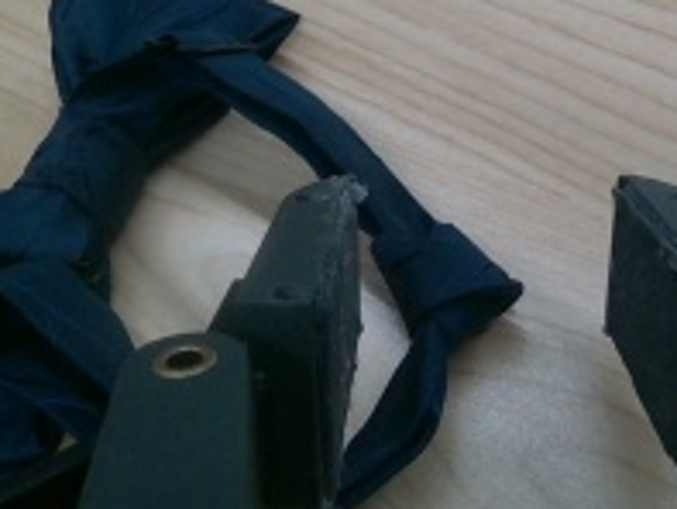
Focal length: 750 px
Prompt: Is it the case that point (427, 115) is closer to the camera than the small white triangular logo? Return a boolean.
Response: Small white triangular logo not visible

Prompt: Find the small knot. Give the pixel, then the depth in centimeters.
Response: (448, 266), 10.2 cm

